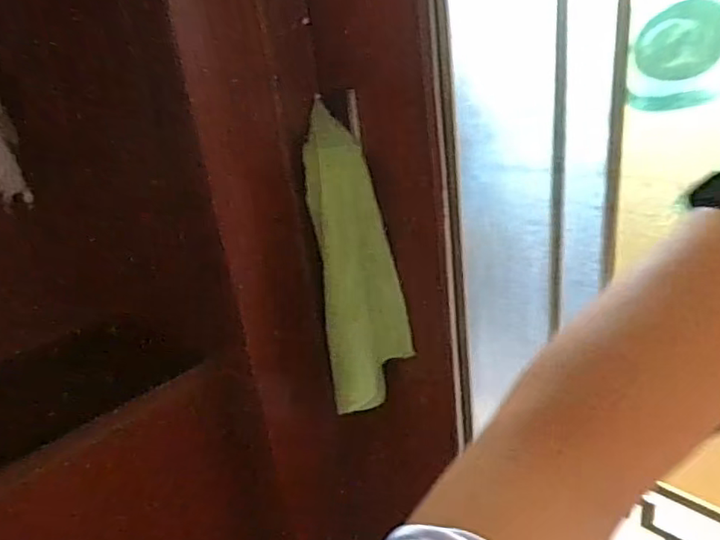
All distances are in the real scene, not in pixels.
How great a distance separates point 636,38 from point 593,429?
27.3 cm

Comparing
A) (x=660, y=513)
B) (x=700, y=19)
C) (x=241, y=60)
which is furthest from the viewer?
(x=241, y=60)

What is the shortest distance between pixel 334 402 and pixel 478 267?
21.1cm

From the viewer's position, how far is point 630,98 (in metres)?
0.388

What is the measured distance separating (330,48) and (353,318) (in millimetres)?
273

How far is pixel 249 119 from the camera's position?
1.798 feet

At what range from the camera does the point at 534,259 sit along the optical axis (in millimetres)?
486

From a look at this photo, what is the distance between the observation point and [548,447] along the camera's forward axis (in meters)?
0.214

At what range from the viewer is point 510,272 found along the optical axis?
508 millimetres

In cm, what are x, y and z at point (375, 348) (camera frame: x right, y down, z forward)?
(1.6, 8.2, 60.6)

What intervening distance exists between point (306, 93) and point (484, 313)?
27.8cm

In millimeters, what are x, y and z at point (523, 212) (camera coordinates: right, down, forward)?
(135, -47, 480)

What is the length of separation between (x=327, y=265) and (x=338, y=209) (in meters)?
0.055

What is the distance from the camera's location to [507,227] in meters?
0.496

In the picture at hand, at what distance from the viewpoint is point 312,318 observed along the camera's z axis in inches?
24.03

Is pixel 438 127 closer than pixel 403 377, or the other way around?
pixel 438 127

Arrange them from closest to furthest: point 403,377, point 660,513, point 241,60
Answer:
point 660,513
point 241,60
point 403,377

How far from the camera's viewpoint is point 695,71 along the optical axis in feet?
1.169

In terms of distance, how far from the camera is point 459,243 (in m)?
0.543

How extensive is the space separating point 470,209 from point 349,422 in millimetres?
264

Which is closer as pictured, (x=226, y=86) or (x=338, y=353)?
(x=226, y=86)

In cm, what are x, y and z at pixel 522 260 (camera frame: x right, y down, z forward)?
(13.8, -0.8, 49.6)
